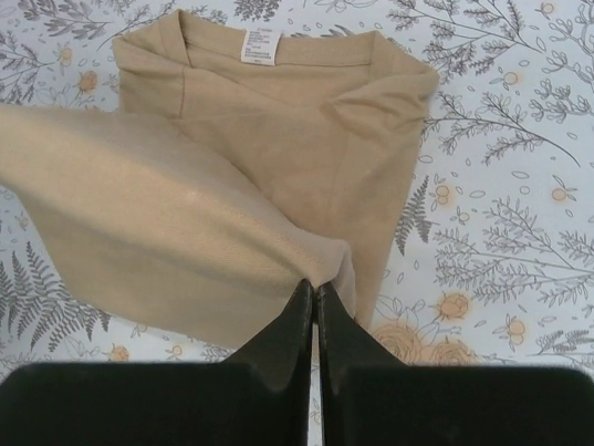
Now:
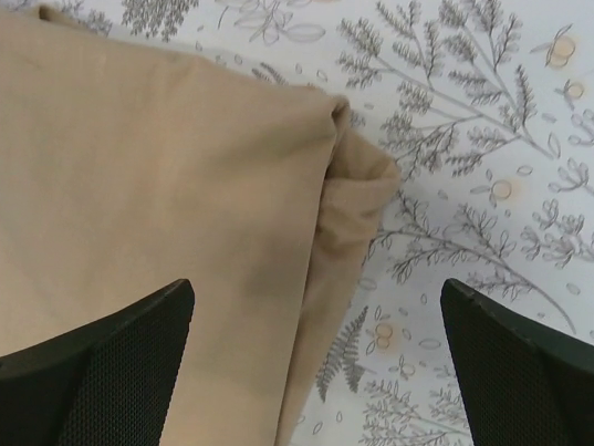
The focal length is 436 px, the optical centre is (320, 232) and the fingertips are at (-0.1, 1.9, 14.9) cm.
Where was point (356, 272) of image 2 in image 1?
[416, 152]
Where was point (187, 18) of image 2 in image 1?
[281, 4]
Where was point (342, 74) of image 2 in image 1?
[391, 23]
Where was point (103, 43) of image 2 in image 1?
[222, 30]
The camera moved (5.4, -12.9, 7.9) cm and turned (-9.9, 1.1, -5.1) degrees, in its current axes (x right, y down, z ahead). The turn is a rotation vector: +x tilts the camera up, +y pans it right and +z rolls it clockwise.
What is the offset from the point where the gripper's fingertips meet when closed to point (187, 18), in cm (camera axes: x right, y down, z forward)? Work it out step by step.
In image 1: (281, 4)
Lens distortion: small
Without the rotation = (281, 4) rotated by (9.9, -1.1, 5.1) degrees = (294, -106)
Disparity in y = -106 - 18 = -124 px
Pixels from centre = -106 - 232 = -338 px
Depth = (focal length × move down - pixels from centre × move ahead) / disparity = (436 × (-12.9) - (-338) × 7.9) / (-124) = (-5624.4 - (-2670.2)) / (-124) = -2954.2 / (-124) = 23.8 cm
Right of the camera = (x - centre x) × depth / focal length = (187 - 320) × 23.8 / 436 = -7.3 cm
Down from the camera = (y - centre y) × depth / focal length = (18 - 232) × 23.8 / 436 = -11.7 cm
Offset = (right, down, depth) - fingertips = (-7.3, -11.7, 23.8) - (-0.1, 1.9, 14.9) = (-7.2, -13.6, 8.9) cm
Between the fingers? no
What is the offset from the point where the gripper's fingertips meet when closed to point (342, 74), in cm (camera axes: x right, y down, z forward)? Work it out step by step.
In image 1: (391, 23)
Lens distortion: small
Without the rotation = (391, 23) rotated by (9.9, -1.1, 5.1) degrees = (413, -70)
Disparity in y = -70 - 74 = -144 px
Pixels from centre = -70 - 232 = -302 px
Depth = (focal length × move down - pixels from centre × move ahead) / disparity = (436 × (-12.9) - (-302) × 7.9) / (-144) = (-5624.4 - (-2385.8)) / (-144) = -3238.6 / (-144) = 22.5 cm
Right of the camera = (x - centre x) × depth / focal length = (342 - 320) × 22.5 / 436 = 1.1 cm
Down from the camera = (y - centre y) × depth / focal length = (74 - 232) × 22.5 / 436 = -8.2 cm
Offset = (right, down, depth) - fingertips = (1.1, -8.2, 22.5) - (-0.1, 1.9, 14.9) = (1.2, -10.1, 7.6) cm
Between the fingers? no
